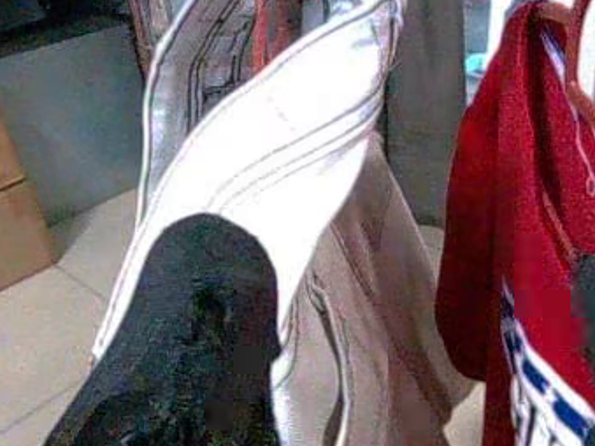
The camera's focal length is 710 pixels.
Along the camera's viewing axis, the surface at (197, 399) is 7 cm out.
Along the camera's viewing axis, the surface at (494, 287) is 39 cm out.
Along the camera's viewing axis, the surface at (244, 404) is 8 cm out.
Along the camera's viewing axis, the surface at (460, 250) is 41 cm out.
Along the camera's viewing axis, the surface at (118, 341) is 7 cm out.
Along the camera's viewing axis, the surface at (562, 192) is 28 cm out.
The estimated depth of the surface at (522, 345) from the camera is 31 cm.
